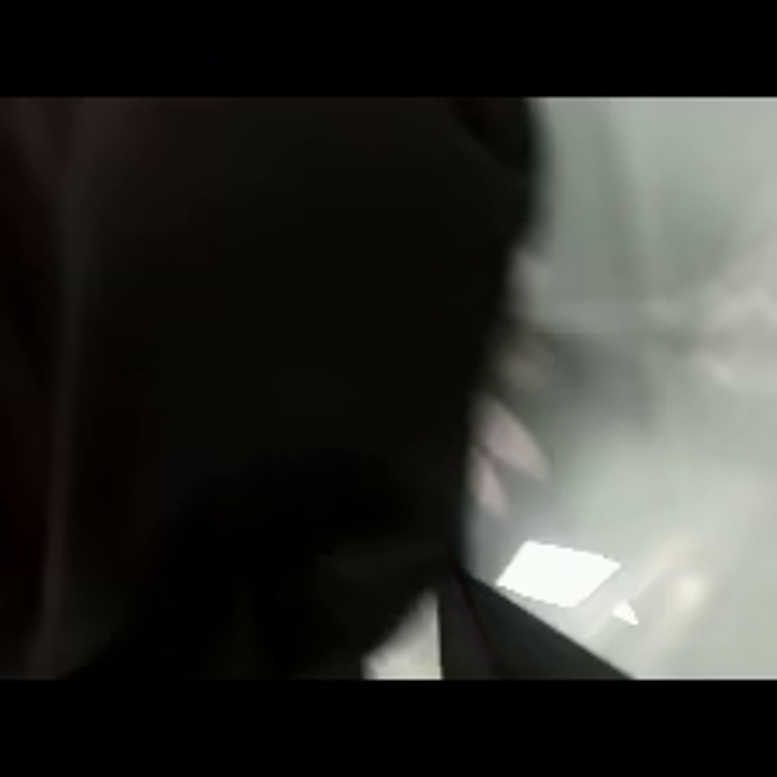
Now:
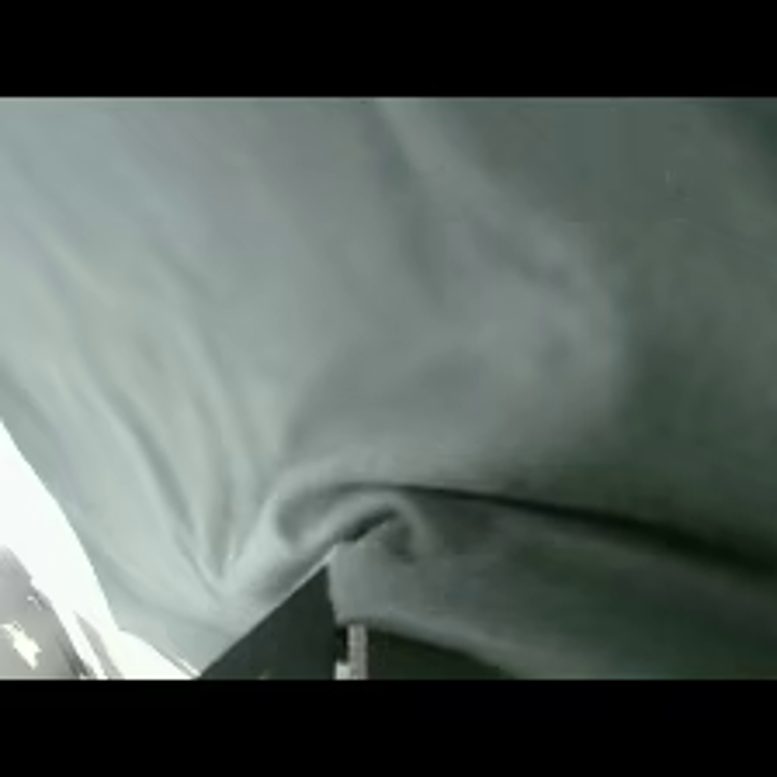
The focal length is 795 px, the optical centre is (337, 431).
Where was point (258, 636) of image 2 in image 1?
on the gripper
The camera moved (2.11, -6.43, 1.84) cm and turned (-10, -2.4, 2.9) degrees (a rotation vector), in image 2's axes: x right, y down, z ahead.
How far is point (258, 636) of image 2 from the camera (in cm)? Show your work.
Match in image 1: it moves with the camera, so can't triangulate
Depth by eye: about 14.6 cm
